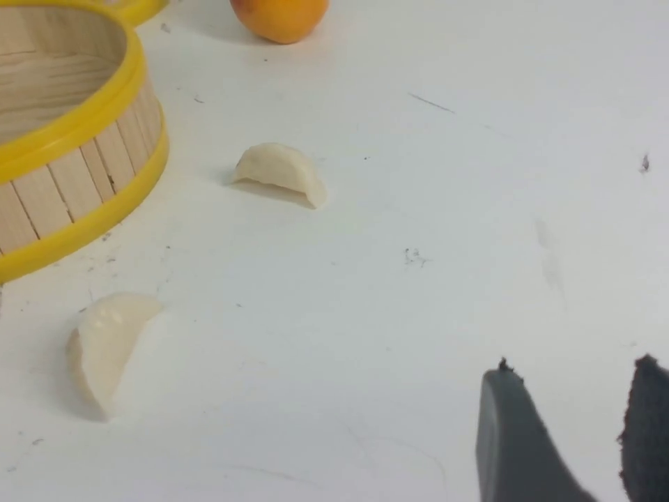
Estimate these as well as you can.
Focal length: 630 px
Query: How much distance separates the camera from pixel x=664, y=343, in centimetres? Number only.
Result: 27.1
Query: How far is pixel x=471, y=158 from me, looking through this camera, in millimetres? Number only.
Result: 380
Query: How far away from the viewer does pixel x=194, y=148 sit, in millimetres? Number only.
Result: 407
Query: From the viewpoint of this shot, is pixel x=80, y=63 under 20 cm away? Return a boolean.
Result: false
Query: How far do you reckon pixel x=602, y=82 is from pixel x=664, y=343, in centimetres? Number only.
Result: 23.0
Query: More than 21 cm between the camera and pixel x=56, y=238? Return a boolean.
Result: true
